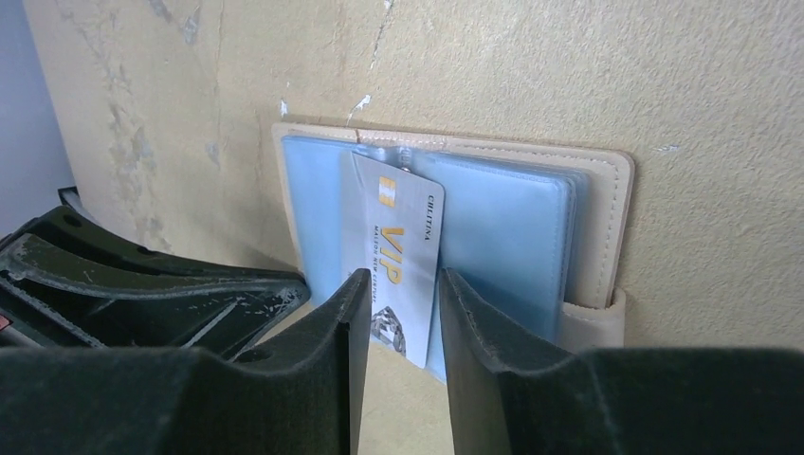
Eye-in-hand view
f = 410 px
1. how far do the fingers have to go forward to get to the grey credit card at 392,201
2.8 cm ahead.
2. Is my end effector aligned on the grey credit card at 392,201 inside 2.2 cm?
yes
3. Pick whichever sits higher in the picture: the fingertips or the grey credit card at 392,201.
The grey credit card at 392,201 is higher in the picture.
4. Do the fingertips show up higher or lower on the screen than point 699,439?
In the picture, the fingertips appear higher than point 699,439.
